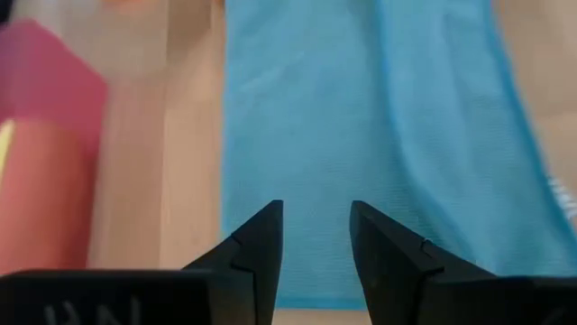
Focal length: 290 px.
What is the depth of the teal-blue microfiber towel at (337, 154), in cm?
18.2
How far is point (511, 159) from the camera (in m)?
0.16
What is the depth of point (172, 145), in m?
0.24
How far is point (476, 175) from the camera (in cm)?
16.7
